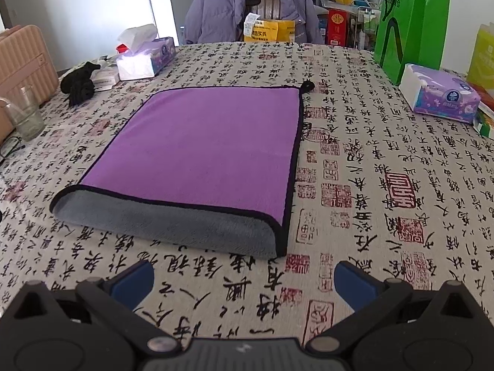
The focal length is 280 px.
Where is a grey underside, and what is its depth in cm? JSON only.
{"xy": [199, 228], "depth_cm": 26.7}
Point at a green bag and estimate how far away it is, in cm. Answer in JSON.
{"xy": [414, 9], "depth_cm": 35.1}
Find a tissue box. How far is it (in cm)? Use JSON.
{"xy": [433, 92], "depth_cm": 36.2}
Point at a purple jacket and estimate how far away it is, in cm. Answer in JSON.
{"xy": [216, 13], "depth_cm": 95.4}
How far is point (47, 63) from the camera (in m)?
0.552
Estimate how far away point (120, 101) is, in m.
0.515
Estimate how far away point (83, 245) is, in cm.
27.8
